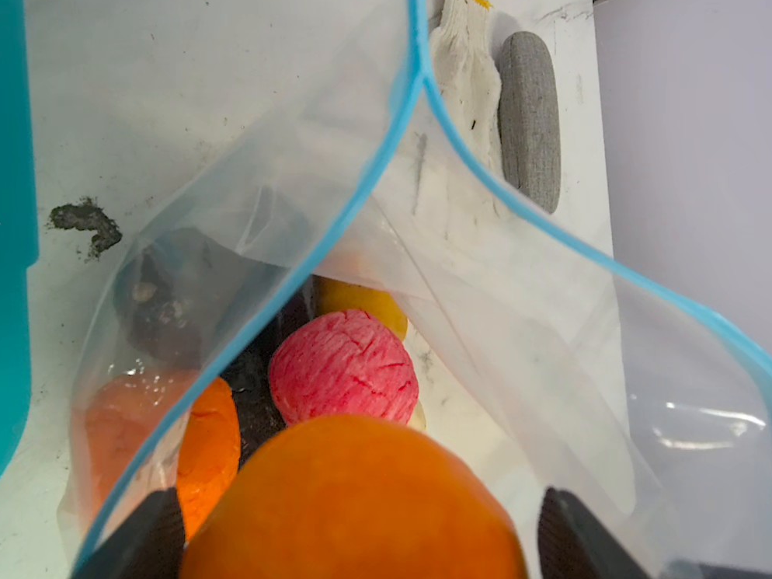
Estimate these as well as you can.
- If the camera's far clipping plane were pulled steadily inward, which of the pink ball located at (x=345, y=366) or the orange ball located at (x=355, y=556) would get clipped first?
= the pink ball
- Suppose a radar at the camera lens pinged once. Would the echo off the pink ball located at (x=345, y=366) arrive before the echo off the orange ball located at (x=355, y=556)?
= no
